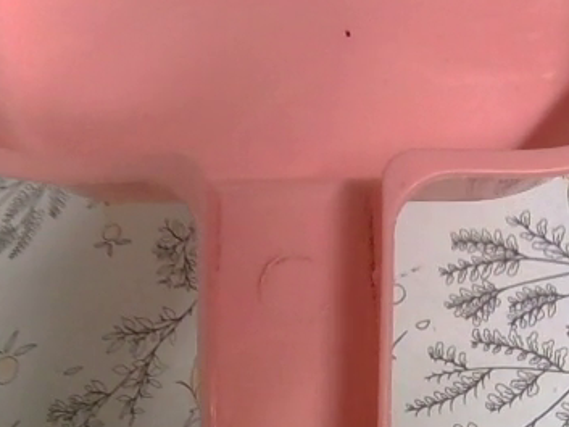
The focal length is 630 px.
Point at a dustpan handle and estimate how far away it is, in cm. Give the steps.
Position in the image: (295, 382)
Endpoints: (203, 406), (386, 402)
Span in the image = √((386 − 203)² + (406 − 402)²) = 183 px
Physical span ≈ 2.3 cm
Depth = focal length × physical span / span in the image = 630 × 2.3 / 183 = 7.9 cm
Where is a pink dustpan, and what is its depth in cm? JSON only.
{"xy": [284, 41], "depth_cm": 12.0}
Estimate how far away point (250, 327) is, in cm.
8.0
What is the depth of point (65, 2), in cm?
12.2
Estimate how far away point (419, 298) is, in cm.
18.4
